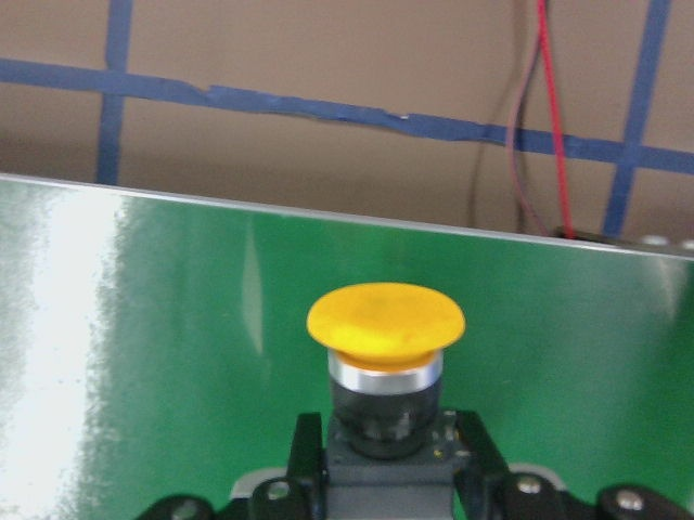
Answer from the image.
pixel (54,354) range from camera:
0.170 m
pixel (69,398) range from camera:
0.173 m
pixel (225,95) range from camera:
0.225 m
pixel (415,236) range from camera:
0.167 m
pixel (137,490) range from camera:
0.178 m
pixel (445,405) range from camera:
0.178 m
